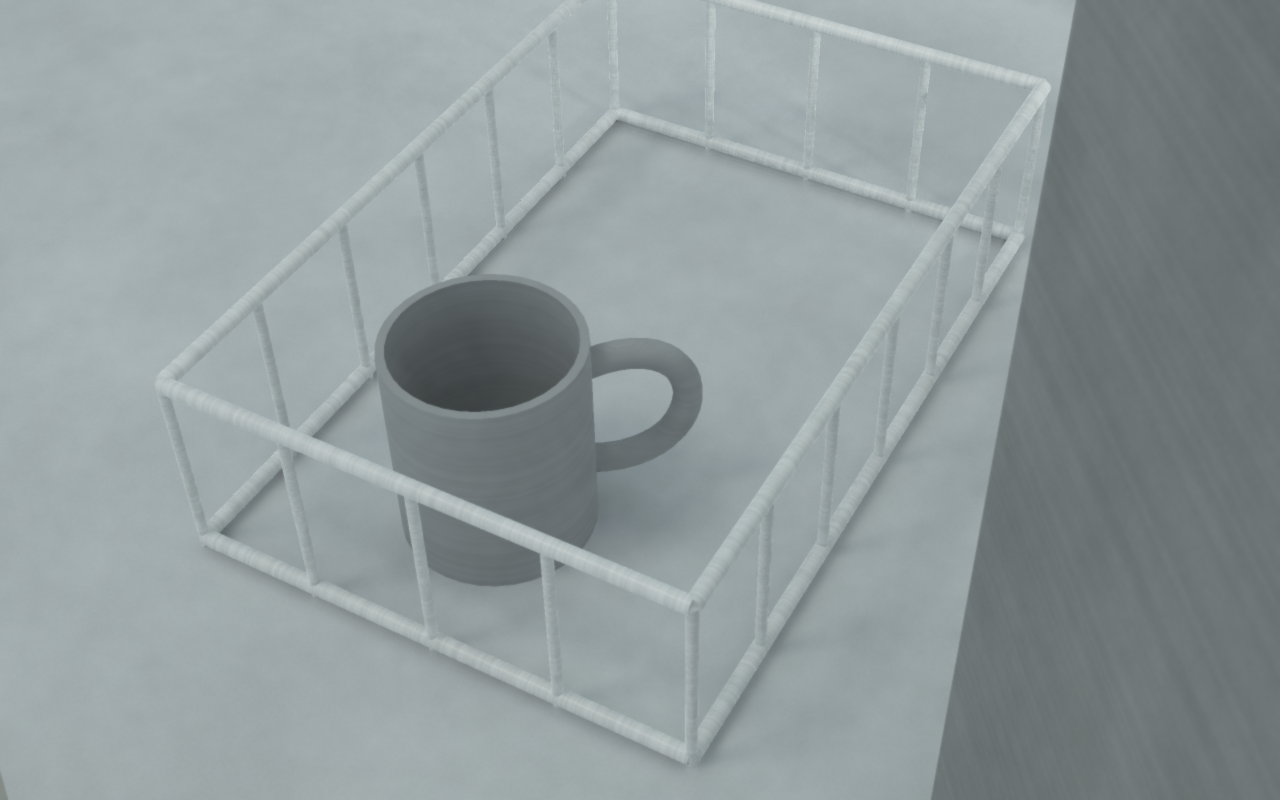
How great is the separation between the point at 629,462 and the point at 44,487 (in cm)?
20.5

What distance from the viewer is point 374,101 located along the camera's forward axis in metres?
0.763

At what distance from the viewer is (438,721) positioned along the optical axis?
52.3 cm

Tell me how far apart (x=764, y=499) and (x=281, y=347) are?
0.788ft

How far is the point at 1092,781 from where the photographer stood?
0.320 meters

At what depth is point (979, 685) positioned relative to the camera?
1.290 feet

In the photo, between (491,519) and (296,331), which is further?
(296,331)

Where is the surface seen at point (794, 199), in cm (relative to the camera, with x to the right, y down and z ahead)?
(6.3, -8.2, 70.7)

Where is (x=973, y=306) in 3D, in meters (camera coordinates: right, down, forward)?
(0.126, -0.035, 0.647)

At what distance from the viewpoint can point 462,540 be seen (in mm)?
547

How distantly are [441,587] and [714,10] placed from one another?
10.50 inches

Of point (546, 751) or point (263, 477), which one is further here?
point (263, 477)

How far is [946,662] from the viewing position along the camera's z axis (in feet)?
1.759

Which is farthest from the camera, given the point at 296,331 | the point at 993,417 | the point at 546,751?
the point at 296,331

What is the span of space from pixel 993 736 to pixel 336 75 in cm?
50.0

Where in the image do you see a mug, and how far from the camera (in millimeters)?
[519,446], 519 millimeters

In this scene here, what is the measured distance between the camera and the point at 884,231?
2.266 ft

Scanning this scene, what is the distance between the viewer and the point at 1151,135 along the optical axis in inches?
10.28
